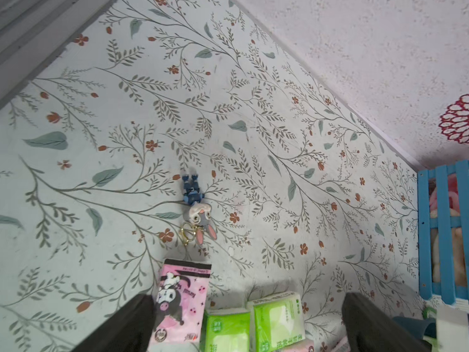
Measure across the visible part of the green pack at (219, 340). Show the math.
Real span ≈ 5.2 cm
Edge pixels: (202, 340), (248, 342)
Span in the image = √((248 − 202)² + (342 − 340)²) = 46 px
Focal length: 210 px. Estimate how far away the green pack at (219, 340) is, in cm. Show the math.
Distance from the camera = focal length × real span / span in the image = 210 × 5.2 / 46 = 23.7 cm
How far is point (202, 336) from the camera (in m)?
0.236
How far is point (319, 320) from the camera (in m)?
0.329
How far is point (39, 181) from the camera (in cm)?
20.2
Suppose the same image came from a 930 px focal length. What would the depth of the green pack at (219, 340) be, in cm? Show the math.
Distance from the camera = focal length × real span / span in the image = 930 × 5.2 / 46 = 105.1 cm
